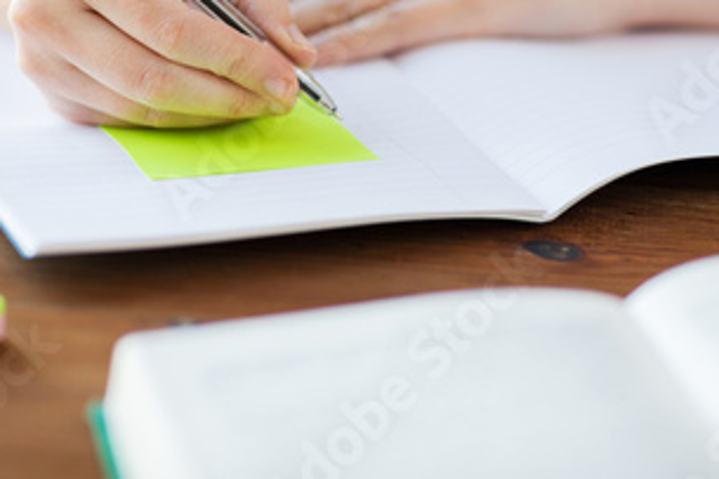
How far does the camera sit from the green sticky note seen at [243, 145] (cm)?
58.9cm.
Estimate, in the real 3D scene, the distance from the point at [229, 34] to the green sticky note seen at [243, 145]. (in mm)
38mm.
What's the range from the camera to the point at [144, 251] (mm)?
541mm.
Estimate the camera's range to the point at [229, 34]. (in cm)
57.3cm.
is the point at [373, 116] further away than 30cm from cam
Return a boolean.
True
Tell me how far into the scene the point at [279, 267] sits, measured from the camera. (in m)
0.539m.
